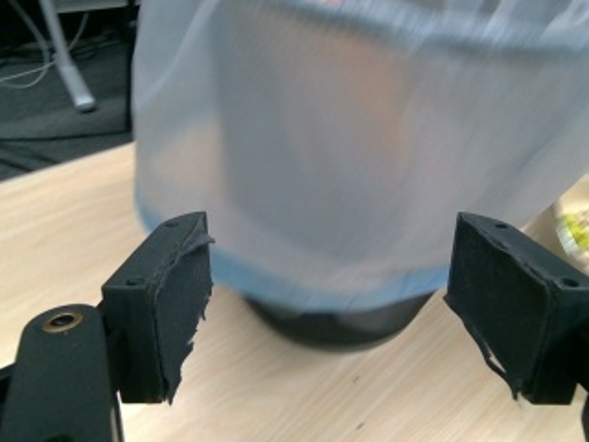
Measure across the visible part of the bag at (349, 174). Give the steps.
Physical span ≈ 23.8 cm
Endpoints: (137, 174), (584, 174)
Apparent span = 584 - 137 = 447 px
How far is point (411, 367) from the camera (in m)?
0.336
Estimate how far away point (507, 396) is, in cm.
32.6
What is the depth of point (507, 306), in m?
0.081
